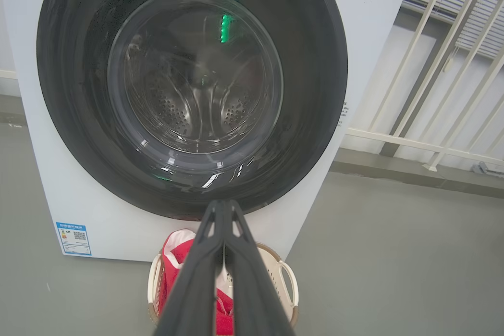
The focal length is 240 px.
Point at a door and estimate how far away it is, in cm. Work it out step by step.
Pixel: (314, 95)
Opposite edges: (48, 110), (340, 110)
Span in pixels = 340 − 48 = 292 px
Real span ≈ 46.8 cm
Depth = focal length × real span / span in pixels = 240 × 46.8 / 292 = 38.5 cm
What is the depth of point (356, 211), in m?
1.011
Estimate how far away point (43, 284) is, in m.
0.523
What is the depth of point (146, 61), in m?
0.404
